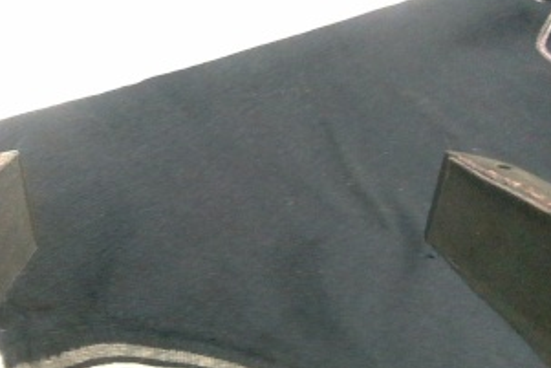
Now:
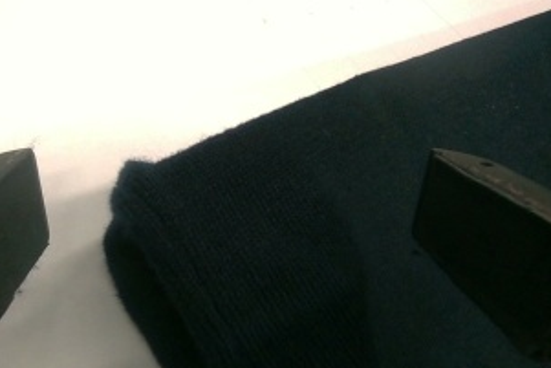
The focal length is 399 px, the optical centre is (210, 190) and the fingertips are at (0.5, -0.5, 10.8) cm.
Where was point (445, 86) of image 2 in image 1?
[230, 79]
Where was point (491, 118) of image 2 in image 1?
[280, 98]
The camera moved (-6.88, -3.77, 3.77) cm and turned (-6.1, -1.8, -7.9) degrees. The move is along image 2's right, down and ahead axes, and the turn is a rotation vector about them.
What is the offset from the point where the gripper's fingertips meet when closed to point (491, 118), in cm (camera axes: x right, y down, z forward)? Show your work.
Same point in image 1: (280, 98)
Lens distortion: small
With the camera's turn undone = (280, 98) rotated by (6.1, 1.8, 7.9) degrees = (311, 63)
Parallax in x = 311 - 491 = -180 px
Pixels from centre = 311 - 210 = 101 px
Depth = (focal length * move right - pixels from centre * move ahead) / parallax = (399 * (-6.88) - 101 * 3.77) / (-180) = (-2745.12 - 380.77) / (-180) = -3125.89 / (-180) = 17.4 cm
Right of the camera ≈ 12.4 cm
Down from the camera ≈ -3.2 cm
Offset = (right, down, depth) - fingertips = (12.4, -3.2, 17.4) - (0.5, -0.5, 10.8) = (11.9, -2.7, 6.6) cm
Would the fingertips close on that exact spot? no
